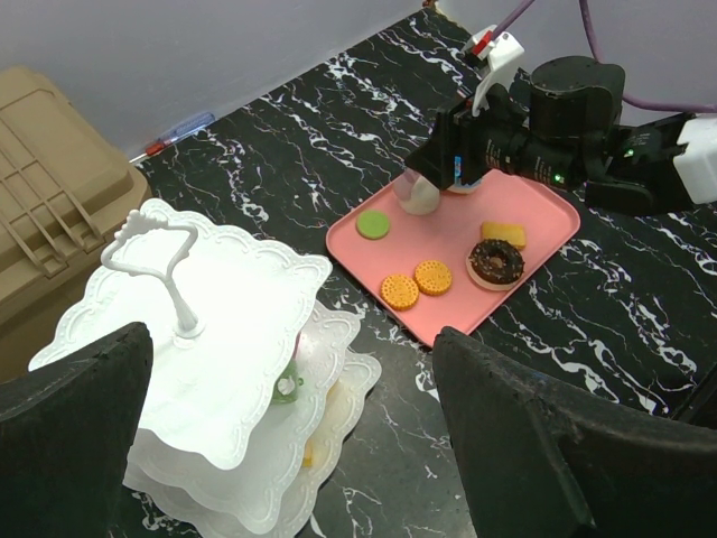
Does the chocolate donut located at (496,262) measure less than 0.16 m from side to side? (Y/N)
Y
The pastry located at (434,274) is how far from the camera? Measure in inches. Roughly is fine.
24 in
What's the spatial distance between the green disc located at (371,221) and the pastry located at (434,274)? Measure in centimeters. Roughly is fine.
11 cm
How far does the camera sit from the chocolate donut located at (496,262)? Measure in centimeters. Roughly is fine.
61 cm
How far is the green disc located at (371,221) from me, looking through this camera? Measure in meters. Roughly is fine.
0.65 m
